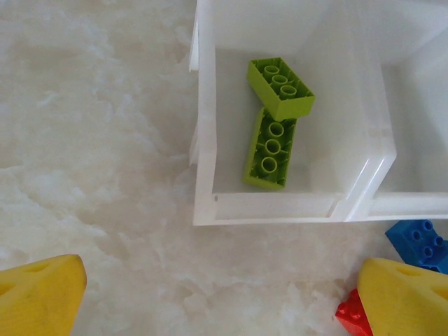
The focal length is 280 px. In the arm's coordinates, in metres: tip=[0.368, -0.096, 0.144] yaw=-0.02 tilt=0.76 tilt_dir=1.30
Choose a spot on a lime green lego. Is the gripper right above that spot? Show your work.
Lime green lego: pixel (283, 94)
Going straight down, the gripper lands at: (182, 257)
Offset right in the image ≈ 0.071 m
Offset up in the image ≈ 0.125 m
Image right, in the arm's axes = (cos(yaw), sin(yaw)) = (cos(-0.02), sin(-0.02)) = (1.000, -0.020)
Image up, in the arm's axes = (-sin(yaw), cos(yaw)) = (0.020, 1.000)
Move = offset right × image right + offset up × image up = 0.071 × (1.000, -0.020) + 0.125 × (0.020, 1.000) = (0.073, 0.124) m
New position = tip + move = (0.368, -0.096) + (0.073, 0.124) = (0.441, 0.028) m
Length of the move = √(0.073² + 0.124²) = 0.144 m
Lined up (within 0.02 m)? 0.144 ≥ 0.02, so no
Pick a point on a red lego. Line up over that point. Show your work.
Red lego: pixel (351, 314)
Going straight down, the gripper lands at: (182, 257)
Offset right in the image ≈ 0.130 m
Offset up in the image ≈ -0.042 m
Image right, in the arm's axes = (cos(yaw), sin(yaw)) = (cos(-0.02), sin(-0.02)) = (1.000, -0.020)
Image up, in the arm's axes = (-sin(yaw), cos(yaw)) = (0.020, 1.000)
Move = offset right × image right + offset up × image up = 0.130 × (1.000, -0.020) + (-0.042) × (0.020, 1.000) = (0.129, -0.045) m
New position = tip + move = (0.368, -0.096) + (0.129, -0.045) = (0.497, -0.141) m
Length of the move = √(0.129² + (-0.045)²) = 0.137 m
Lined up to begin with (within 0.02 m)? 0.137 ≥ 0.02, so no
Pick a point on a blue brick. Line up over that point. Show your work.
Blue brick: pixel (418, 245)
Going straight down, the gripper lands at: (182, 257)
Offset right in the image ≈ 0.203 m
Offset up in the image ≈ 0.010 m
Image right, in the arm's axes = (cos(yaw), sin(yaw)) = (cos(-0.02), sin(-0.02)) = (1.000, -0.020)
Image up, in the arm's axes = (-sin(yaw), cos(yaw)) = (0.020, 1.000)
Move = offset right × image right + offset up × image up = 0.203 × (1.000, -0.020) + 0.010 × (0.020, 1.000) = (0.203, 0.006) m
New position = tip + move = (0.368, -0.096) + (0.203, 0.006) = (0.571, -0.090) m
Length of the move = √(0.203² + 0.006²) = 0.203 m
Lined up to begin with (within 0.02 m)? 0.203 ≥ 0.02, so no
